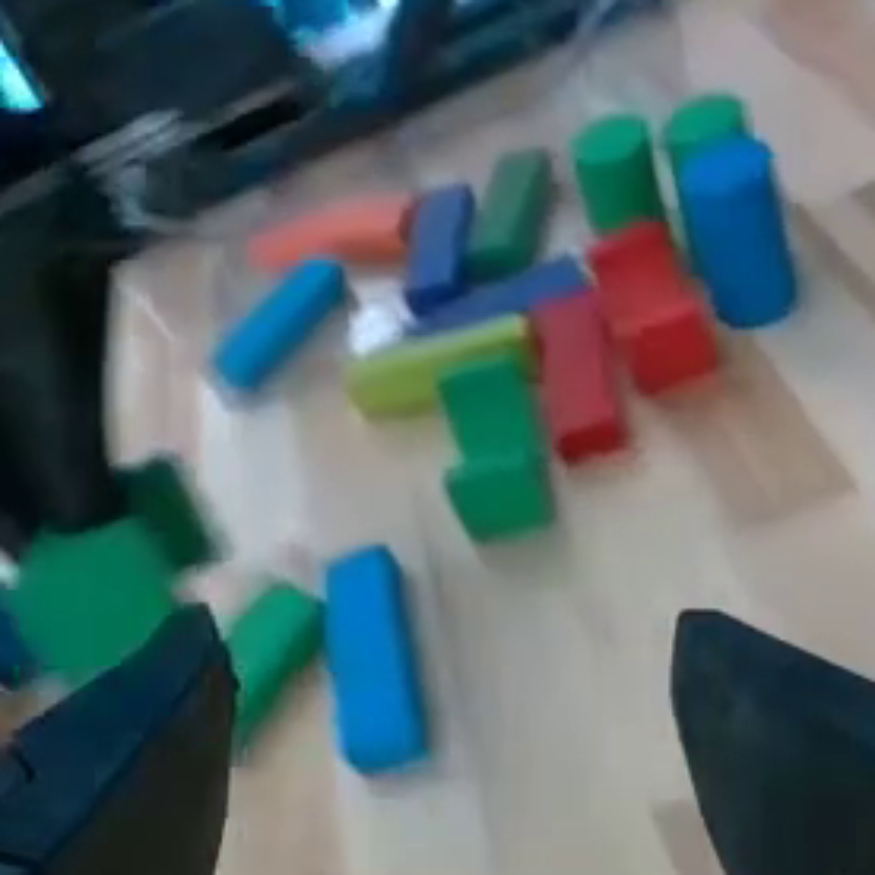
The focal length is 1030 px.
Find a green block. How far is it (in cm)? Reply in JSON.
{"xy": [90, 603], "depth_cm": 22.1}
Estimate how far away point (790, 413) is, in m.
0.33
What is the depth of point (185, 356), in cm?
51.1
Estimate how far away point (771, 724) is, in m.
0.09
